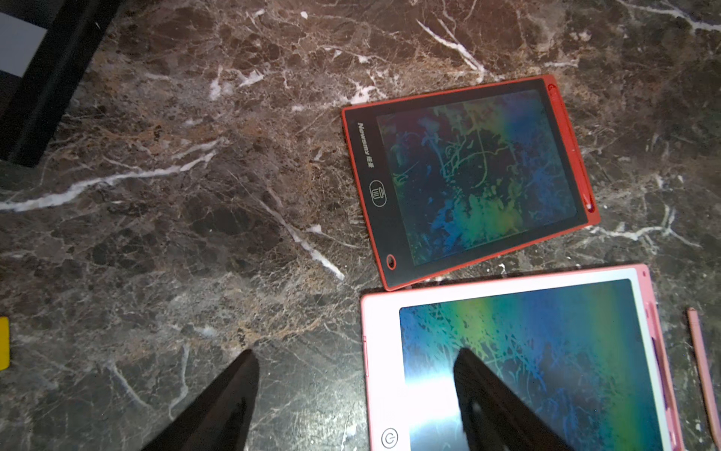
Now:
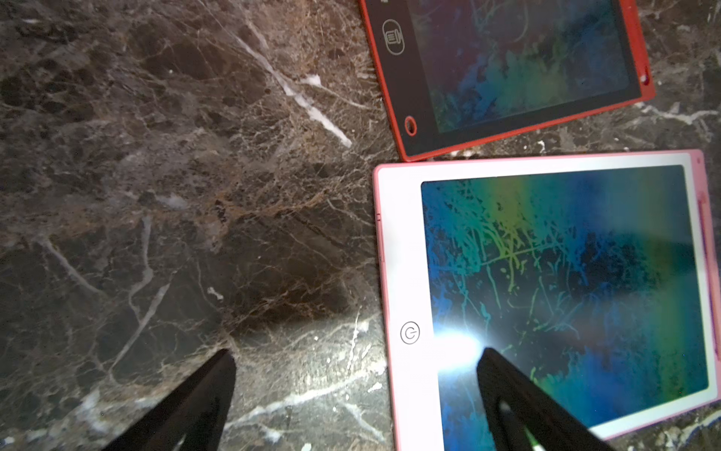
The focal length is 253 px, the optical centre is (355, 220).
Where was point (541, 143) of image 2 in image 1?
[502, 266]
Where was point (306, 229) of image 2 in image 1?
[307, 348]
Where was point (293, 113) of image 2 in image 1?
[299, 255]
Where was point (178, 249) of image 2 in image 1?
[208, 369]
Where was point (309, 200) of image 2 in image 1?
[310, 324]
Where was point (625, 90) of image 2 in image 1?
[573, 218]
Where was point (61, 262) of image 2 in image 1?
[122, 383]
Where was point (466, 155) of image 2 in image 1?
[438, 279]
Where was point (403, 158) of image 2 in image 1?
[385, 288]
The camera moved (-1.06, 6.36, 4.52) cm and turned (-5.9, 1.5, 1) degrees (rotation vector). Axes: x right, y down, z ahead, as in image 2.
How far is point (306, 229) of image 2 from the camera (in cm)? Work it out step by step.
Match in image 1: (307, 348)
Lens distortion: small, but non-square pixels can throw off triangulation
Estimated depth ≈ 14.4 cm
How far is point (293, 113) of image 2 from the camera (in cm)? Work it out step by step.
Match in image 1: (299, 255)
Lens distortion: small, but non-square pixels can throw off triangulation
Estimated depth ≈ 14.5 cm
